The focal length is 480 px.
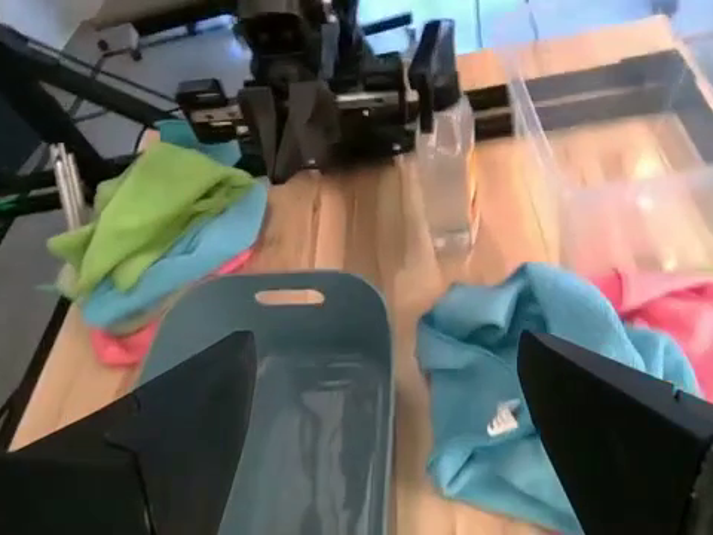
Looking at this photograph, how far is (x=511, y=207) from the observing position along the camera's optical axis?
1.682 ft

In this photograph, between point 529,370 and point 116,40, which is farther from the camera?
point 116,40

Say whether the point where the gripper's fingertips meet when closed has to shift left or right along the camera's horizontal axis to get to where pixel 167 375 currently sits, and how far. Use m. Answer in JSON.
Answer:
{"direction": "left", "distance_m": 0.040}

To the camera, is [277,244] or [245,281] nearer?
[245,281]

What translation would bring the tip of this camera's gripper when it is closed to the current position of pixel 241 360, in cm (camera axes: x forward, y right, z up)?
(-1.8, -3.1, 0.1)

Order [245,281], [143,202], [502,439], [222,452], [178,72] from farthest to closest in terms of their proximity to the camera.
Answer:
[178,72], [143,202], [245,281], [502,439], [222,452]

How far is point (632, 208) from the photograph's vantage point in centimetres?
33.9

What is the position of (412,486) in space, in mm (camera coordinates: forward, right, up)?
(380, 44, -173)

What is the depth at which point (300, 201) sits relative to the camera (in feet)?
1.951

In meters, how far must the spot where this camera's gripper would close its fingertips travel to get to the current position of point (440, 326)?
0.304

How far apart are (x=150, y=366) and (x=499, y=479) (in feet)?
0.894

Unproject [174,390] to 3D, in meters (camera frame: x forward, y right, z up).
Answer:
(0.074, -0.028, -0.019)

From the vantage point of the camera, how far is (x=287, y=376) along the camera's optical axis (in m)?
0.458

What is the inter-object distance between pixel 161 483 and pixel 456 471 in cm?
33.0

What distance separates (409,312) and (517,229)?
0.467ft

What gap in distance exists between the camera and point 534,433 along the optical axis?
1.074 ft

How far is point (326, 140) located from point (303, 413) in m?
0.241

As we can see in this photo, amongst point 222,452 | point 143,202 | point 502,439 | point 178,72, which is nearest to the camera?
point 222,452

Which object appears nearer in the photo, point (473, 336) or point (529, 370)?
point (529, 370)

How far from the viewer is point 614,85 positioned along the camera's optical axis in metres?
0.566

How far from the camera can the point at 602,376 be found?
80mm

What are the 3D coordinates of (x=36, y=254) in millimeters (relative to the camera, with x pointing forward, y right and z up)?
(2087, -1417, 56)

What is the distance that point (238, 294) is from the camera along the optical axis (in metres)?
0.400

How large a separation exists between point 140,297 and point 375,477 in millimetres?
300

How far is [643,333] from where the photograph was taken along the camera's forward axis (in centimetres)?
32.3

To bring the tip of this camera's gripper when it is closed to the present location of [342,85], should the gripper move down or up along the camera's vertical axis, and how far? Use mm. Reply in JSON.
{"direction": "up", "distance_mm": 163}

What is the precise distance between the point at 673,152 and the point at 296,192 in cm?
41.9
